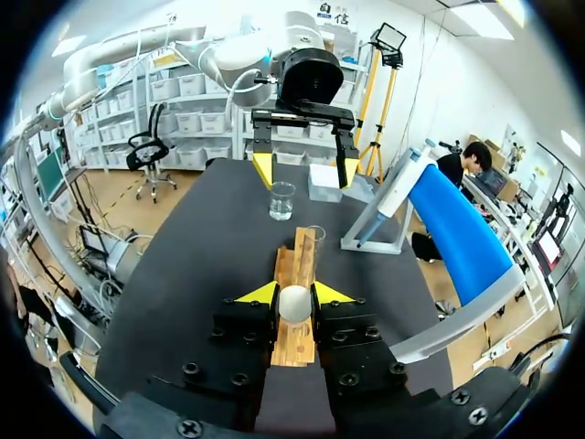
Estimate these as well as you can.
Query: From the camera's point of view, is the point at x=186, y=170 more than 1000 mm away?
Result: Yes
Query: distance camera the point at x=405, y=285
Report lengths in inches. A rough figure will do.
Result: 15
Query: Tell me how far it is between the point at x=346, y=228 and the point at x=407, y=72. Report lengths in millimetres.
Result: 2412
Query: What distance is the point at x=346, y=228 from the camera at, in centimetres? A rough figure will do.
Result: 51
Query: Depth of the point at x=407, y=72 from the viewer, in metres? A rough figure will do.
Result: 1.60
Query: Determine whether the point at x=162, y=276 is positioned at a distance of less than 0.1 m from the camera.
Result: No
